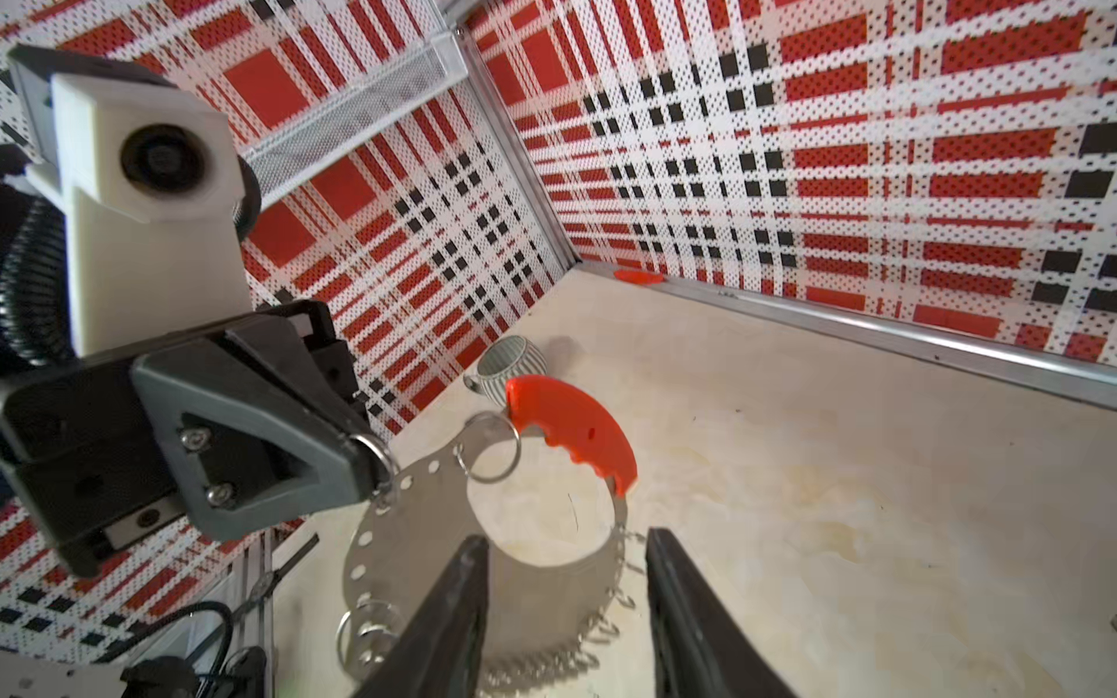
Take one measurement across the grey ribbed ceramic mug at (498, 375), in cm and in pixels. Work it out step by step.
True size ≈ 11.0 cm
Endpoints: (476, 393), (535, 346)
Size in the image = √((535 − 476)² + (393 − 346)²) = 75 px
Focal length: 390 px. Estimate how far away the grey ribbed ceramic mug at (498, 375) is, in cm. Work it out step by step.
Distance from the camera = focal length × true size ÷ size in the image = 390 × 11.0 ÷ 75 = 57.2 cm
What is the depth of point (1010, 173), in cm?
30.7
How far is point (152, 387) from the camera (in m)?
0.117
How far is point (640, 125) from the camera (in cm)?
52.8
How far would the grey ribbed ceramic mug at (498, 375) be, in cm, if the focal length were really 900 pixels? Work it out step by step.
Distance from the camera = focal length × true size ÷ size in the image = 900 × 11.0 ÷ 75 = 132.0 cm
